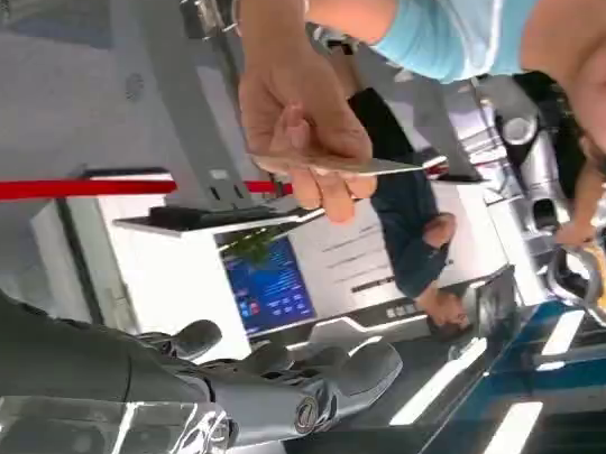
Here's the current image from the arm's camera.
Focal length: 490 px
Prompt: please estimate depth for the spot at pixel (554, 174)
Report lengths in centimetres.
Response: 183.3

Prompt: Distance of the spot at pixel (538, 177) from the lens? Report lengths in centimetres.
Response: 184.0

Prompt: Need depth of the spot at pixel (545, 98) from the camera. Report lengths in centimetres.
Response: 181.6

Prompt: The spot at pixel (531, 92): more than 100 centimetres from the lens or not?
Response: yes

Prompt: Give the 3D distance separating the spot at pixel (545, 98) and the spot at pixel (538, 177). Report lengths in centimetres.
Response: 28.9

